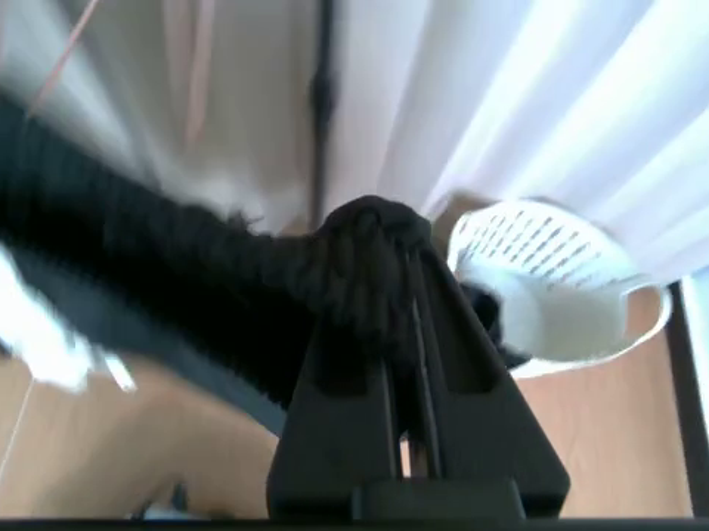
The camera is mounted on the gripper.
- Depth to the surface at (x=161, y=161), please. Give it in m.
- roughly 0.999 m
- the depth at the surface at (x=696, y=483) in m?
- roughly 1.205 m
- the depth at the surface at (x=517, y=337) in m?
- roughly 1.317 m
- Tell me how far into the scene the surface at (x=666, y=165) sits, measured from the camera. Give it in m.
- roughly 0.907 m
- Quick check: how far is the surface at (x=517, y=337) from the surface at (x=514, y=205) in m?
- roughly 0.393 m
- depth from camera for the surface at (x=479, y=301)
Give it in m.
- roughly 1.034 m
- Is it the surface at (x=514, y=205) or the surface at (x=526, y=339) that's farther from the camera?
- the surface at (x=526, y=339)
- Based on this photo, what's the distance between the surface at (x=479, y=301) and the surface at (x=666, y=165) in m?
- roughly 0.440 m
